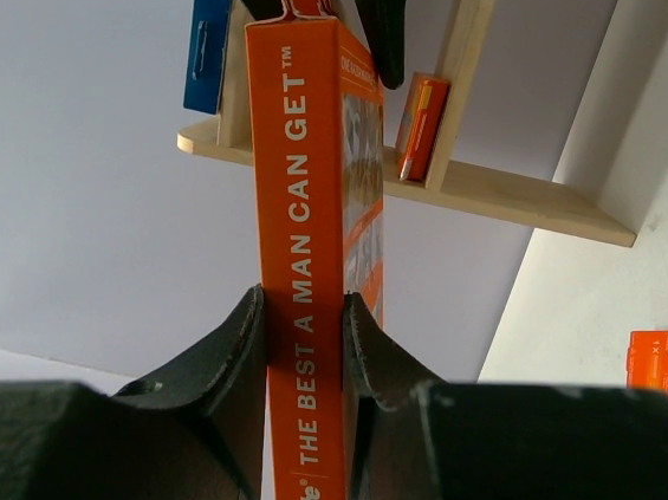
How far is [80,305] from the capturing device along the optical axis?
0.814 metres

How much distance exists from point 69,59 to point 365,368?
2.542 feet

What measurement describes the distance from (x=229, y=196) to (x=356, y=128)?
61.2cm

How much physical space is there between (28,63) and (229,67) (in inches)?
17.80

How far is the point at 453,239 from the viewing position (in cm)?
73.6

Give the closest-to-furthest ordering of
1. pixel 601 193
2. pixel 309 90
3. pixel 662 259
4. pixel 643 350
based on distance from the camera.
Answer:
pixel 309 90 → pixel 643 350 → pixel 662 259 → pixel 601 193

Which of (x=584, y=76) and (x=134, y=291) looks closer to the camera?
(x=584, y=76)

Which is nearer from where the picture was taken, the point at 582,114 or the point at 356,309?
the point at 356,309

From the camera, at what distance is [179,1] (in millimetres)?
638

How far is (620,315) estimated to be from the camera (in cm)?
45.7

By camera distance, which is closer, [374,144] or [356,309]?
[356,309]

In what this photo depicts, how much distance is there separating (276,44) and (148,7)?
0.654 metres

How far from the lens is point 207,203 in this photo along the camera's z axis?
29.01 inches

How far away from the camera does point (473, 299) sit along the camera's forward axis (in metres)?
0.769

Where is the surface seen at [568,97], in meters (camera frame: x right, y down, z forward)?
(0.325, -0.212, 0.640)

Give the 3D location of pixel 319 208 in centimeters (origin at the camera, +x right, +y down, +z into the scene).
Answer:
(-0.4, -1.1, 12.4)

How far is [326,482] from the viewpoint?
145mm

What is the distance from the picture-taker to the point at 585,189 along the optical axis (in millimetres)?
575

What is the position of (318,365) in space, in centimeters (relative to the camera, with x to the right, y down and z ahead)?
(-0.4, 3.3, 13.4)

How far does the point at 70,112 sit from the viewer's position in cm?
70.1

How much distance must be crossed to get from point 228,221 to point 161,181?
123 millimetres

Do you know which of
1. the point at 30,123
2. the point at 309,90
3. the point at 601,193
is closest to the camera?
the point at 309,90

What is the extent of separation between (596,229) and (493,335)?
0.367m
